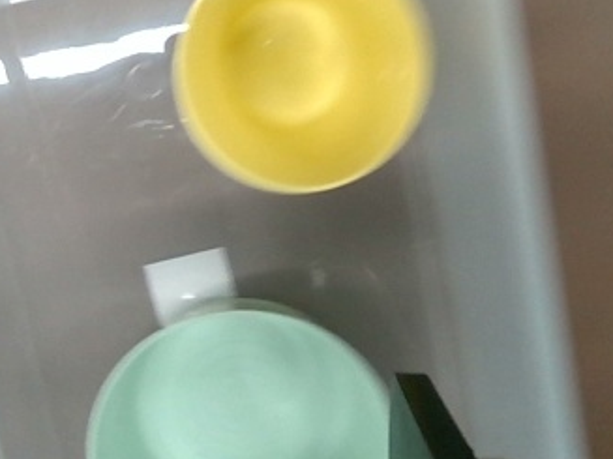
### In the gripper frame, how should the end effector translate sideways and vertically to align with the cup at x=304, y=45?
Right 4.2cm, up 8.8cm

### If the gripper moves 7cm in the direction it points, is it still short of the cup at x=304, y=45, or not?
Yes

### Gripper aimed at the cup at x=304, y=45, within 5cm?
No

